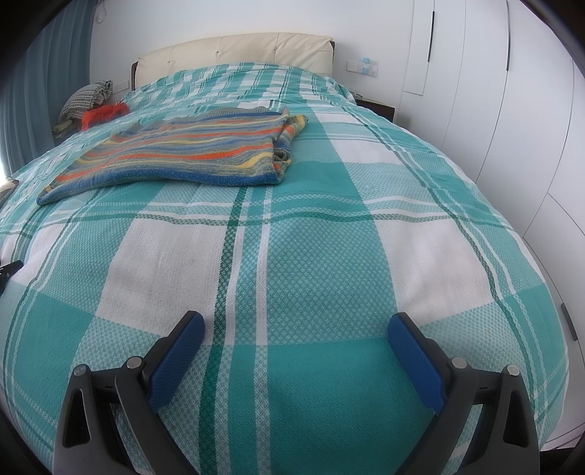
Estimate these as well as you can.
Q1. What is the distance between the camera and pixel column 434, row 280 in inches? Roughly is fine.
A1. Somewhere near 5 inches.

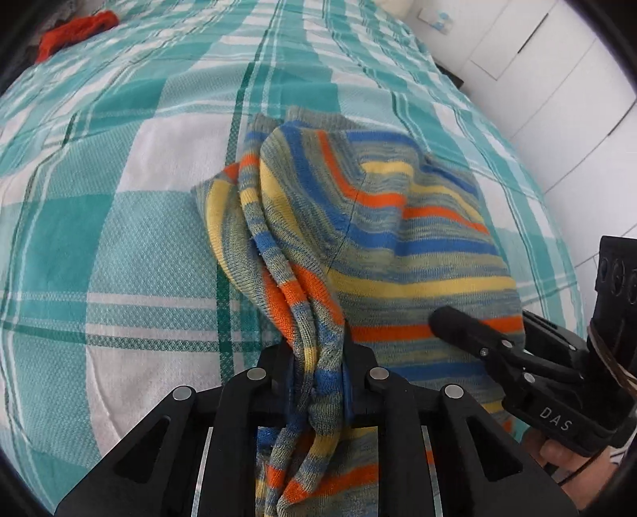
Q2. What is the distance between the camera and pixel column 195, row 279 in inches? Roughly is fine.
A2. Somewhere near 4 inches.

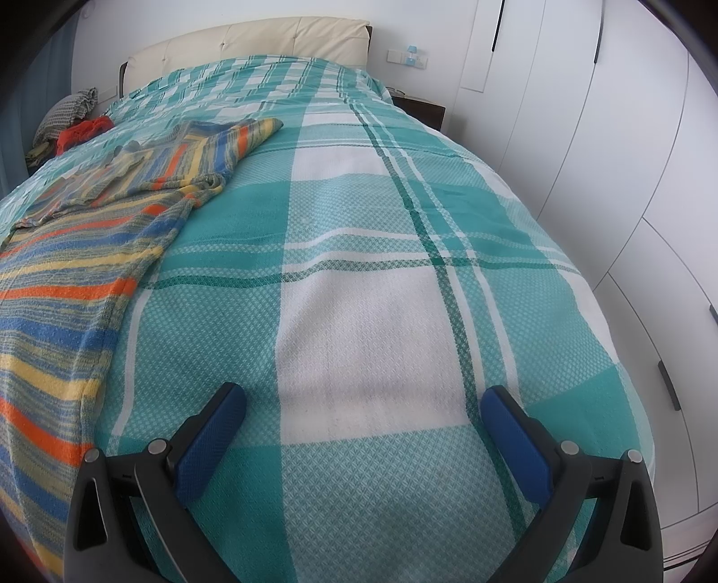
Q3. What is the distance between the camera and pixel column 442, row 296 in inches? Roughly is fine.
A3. Somewhere near 5 inches.

